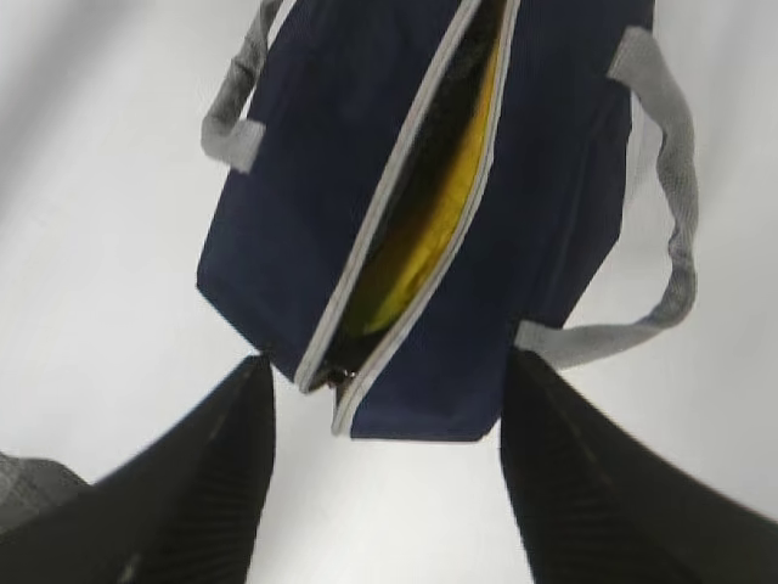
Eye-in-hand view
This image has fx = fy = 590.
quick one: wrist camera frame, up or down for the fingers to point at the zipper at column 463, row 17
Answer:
Up
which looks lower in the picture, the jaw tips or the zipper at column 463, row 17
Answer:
The jaw tips
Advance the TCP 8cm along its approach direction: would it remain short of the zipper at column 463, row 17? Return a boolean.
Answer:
True
